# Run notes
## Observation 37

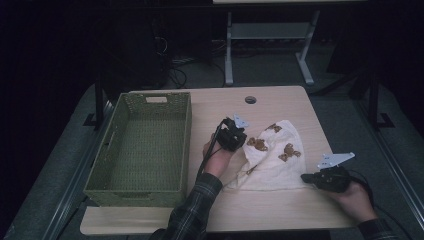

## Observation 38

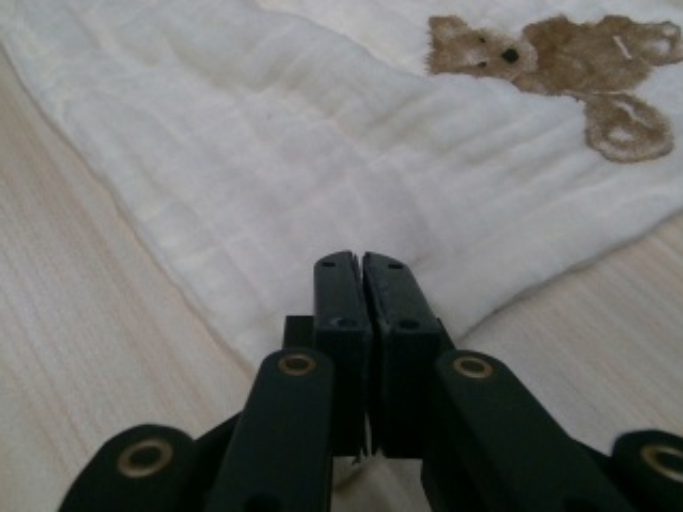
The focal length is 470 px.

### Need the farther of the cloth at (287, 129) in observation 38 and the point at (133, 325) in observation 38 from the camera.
the cloth at (287, 129) in observation 38

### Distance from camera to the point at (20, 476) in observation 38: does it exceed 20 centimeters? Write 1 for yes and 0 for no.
0

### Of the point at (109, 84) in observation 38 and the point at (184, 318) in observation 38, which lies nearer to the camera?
the point at (184, 318) in observation 38

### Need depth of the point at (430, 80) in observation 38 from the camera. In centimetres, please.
about 14.6 centimeters

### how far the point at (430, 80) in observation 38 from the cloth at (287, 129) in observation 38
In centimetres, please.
about 4.8 centimeters

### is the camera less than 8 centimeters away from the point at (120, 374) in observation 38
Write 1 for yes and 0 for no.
0

